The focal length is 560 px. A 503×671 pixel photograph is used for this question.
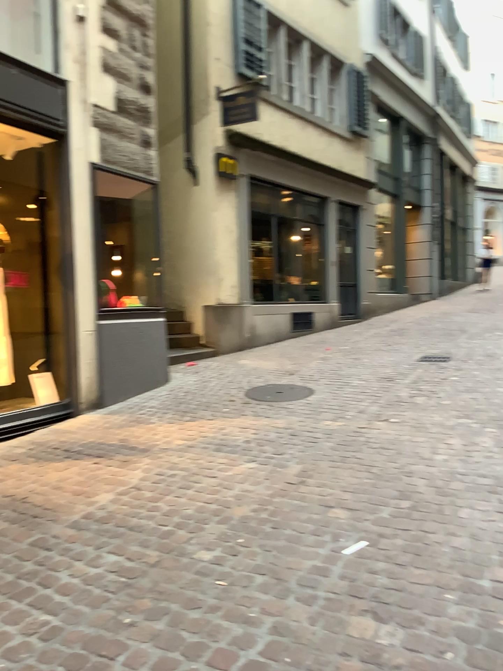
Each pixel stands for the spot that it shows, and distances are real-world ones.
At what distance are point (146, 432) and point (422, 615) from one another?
115 inches

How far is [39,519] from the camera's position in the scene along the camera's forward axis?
3037mm

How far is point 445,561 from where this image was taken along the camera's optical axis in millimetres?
2326

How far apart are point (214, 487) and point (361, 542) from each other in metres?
1.06

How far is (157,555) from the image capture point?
256cm

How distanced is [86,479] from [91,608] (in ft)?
4.65

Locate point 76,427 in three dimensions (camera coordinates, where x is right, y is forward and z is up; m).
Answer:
(-1.50, 4.77, -0.85)

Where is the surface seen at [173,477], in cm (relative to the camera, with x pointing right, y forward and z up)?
(-49, 352, -94)

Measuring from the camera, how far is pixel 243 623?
2.04 meters

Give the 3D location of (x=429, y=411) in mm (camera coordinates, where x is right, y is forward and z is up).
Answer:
(1457, 4512, -677)

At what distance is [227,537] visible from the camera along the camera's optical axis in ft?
8.83

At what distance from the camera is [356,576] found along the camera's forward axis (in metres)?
2.27

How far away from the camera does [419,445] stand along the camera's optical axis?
3.74 m

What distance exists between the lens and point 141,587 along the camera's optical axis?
2.32 meters

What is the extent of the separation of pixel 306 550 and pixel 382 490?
76 cm

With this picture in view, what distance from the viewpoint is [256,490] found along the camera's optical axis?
10.6ft
